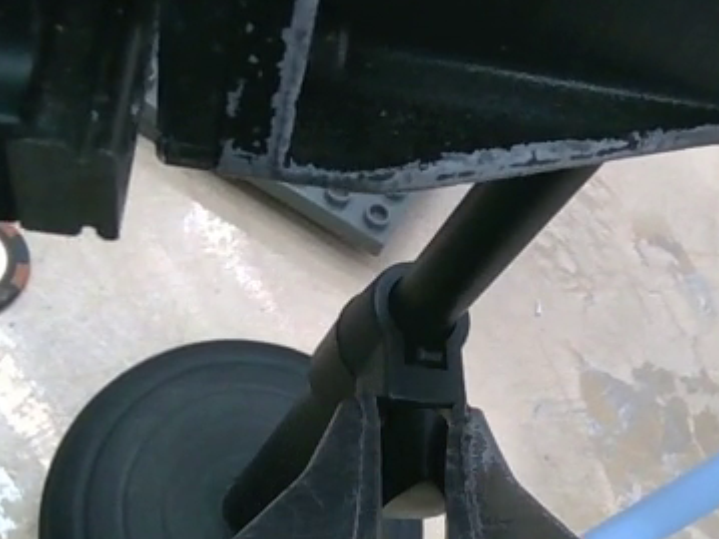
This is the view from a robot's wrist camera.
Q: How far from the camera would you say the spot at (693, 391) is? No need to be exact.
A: 14 inches
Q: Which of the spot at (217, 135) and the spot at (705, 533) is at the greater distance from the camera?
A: The spot at (705, 533)
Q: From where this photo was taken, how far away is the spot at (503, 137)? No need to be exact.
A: 3 inches
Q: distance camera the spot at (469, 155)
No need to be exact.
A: 3 inches
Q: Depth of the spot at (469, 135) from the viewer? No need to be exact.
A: 3 inches
